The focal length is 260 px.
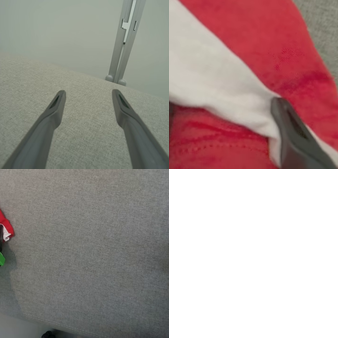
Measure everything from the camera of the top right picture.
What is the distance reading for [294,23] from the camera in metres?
0.100

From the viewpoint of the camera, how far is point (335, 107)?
0.101 meters

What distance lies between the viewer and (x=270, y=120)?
0.308 feet

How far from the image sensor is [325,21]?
122 millimetres

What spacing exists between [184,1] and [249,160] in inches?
2.34

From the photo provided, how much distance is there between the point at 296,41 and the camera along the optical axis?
0.098 m

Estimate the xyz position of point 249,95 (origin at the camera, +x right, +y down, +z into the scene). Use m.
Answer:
(-0.002, 0.004, 0.093)

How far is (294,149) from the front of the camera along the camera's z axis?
0.081 m

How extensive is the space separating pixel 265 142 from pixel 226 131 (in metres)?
0.015

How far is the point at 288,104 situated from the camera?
0.316ft

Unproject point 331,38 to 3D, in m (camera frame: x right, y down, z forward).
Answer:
(0.034, -0.020, 0.119)

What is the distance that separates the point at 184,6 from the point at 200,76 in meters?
0.025

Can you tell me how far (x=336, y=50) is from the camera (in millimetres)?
117

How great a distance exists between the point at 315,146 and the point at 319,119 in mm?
19

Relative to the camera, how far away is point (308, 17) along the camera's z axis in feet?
0.400

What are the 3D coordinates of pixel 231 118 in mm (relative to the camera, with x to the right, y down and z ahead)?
(-8, 12, 90)

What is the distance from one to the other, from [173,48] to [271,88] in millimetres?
38

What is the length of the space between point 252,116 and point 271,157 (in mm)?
17
